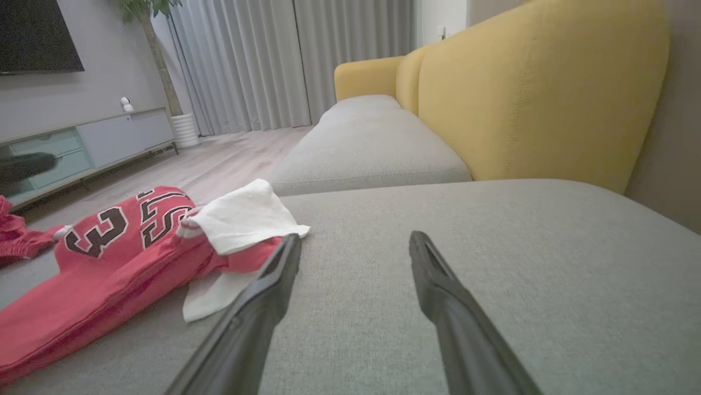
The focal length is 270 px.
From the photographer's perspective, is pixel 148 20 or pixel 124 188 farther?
pixel 148 20

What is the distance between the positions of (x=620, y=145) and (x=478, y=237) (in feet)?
1.667

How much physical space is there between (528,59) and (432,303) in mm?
619

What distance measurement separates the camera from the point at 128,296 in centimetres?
23.7

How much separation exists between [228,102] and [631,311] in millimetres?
4395

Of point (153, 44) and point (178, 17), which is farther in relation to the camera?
point (178, 17)

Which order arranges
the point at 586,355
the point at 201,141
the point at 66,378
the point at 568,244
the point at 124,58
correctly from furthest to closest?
the point at 201,141
the point at 124,58
the point at 568,244
the point at 66,378
the point at 586,355

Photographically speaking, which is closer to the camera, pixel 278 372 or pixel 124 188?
pixel 278 372

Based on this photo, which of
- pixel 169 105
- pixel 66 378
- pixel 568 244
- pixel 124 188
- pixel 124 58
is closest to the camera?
pixel 66 378

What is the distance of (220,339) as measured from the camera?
64mm

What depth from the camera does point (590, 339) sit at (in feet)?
0.633

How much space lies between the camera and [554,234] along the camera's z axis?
0.304m

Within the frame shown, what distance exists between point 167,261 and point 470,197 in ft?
1.291

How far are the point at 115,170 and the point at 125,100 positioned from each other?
71.5 centimetres

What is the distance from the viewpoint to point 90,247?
0.926 feet

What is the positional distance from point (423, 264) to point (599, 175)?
0.721m

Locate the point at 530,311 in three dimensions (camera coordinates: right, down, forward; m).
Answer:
(0.147, 0.075, 0.218)

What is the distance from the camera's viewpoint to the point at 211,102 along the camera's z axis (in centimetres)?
376.8

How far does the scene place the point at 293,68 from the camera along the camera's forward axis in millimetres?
3530

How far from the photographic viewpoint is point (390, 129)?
101.5 centimetres

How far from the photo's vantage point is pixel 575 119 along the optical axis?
52.3 cm

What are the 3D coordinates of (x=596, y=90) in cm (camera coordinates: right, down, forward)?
(46.7, -24.5, 49.4)

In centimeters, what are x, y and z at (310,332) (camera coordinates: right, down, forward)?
(-3.3, 9.3, 22.0)
